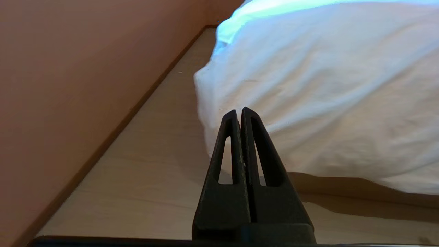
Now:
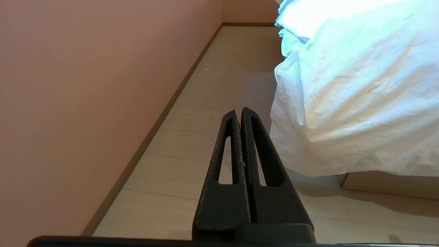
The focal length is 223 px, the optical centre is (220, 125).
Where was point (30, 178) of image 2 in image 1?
out of view
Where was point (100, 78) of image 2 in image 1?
[44, 83]
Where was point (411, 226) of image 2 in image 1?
[346, 226]
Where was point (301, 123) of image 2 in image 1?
[212, 126]
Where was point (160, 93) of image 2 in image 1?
[124, 96]
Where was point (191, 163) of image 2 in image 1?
[146, 165]
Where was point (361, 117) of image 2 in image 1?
[268, 120]
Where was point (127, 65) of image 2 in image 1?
[80, 69]
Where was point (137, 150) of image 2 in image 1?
[94, 152]
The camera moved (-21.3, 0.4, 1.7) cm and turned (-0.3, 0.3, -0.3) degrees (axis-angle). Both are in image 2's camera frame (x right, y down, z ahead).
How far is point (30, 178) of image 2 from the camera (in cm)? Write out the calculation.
In image 1: out of view, so can't triangulate
Depth by eye ≈ 53.0 cm
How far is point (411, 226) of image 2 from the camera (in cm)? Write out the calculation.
In image 1: (346, 226)
Lens distortion: small
Without the rotation = (346, 226) rotated by (0.3, -0.3, 0.3) degrees = (344, 225)
Parallax in x = 344 - 411 = -67 px
Pixels from centre = 344 - 220 = 124 px
Depth = (focal length · move right - pixels from centre · move ahead) / parallax = (223 · (-21.3) - 124 · 1.7) / (-67) = (-4749.9 - 210.8) / (-67) = -4960.7 / (-67) = 74.0 cm
